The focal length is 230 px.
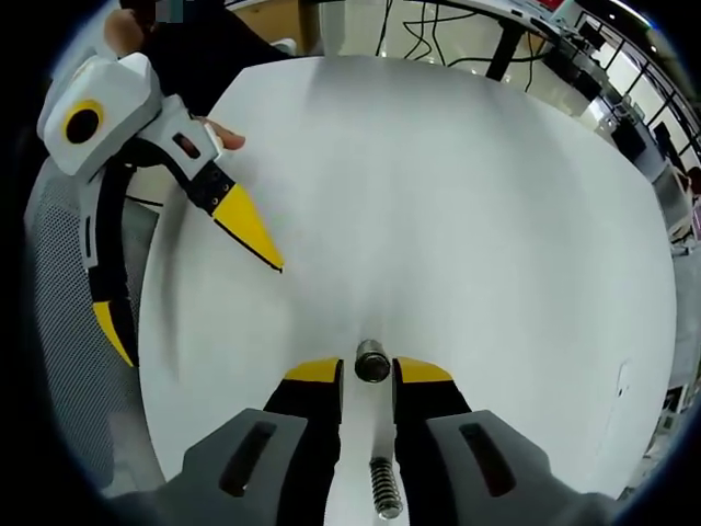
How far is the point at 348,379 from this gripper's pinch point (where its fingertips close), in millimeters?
24

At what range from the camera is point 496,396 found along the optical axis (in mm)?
131

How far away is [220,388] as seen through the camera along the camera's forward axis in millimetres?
131

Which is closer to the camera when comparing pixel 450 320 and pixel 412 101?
pixel 450 320

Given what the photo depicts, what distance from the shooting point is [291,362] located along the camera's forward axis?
14.0 centimetres

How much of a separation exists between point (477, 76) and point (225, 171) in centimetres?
38.3

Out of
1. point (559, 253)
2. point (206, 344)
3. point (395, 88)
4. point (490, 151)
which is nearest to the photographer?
point (206, 344)

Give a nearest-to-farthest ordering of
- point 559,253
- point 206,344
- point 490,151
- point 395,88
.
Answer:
point 206,344 → point 559,253 → point 490,151 → point 395,88

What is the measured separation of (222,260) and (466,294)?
186mm

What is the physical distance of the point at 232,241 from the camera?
6.46 inches

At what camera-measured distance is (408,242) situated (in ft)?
0.541

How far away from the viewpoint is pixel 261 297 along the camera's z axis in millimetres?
152

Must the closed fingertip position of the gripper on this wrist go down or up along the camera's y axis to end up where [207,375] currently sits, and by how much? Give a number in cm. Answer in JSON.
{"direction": "down", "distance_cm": 2.8}

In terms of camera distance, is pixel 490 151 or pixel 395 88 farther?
pixel 395 88

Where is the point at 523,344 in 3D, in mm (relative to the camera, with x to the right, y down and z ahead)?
(130, 69, 142)

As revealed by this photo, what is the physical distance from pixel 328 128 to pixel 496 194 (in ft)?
0.557

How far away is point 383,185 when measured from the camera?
0.178 meters

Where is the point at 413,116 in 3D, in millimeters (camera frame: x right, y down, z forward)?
(56, -147, 205)

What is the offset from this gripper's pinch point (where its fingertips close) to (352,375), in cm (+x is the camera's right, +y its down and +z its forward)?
(-0.9, 1.5, 1.3)

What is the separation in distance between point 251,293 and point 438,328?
0.134 meters

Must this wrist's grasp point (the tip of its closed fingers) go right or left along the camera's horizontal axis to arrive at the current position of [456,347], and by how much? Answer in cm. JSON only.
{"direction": "right", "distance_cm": 6.3}

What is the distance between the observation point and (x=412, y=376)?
0.284 ft

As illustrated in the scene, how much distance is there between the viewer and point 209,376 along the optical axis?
5.24 inches

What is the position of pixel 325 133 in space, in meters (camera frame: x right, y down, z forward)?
(-0.032, -0.119, 0.196)

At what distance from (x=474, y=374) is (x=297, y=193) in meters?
0.193

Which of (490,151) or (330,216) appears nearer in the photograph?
(330,216)

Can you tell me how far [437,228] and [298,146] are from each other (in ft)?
0.467
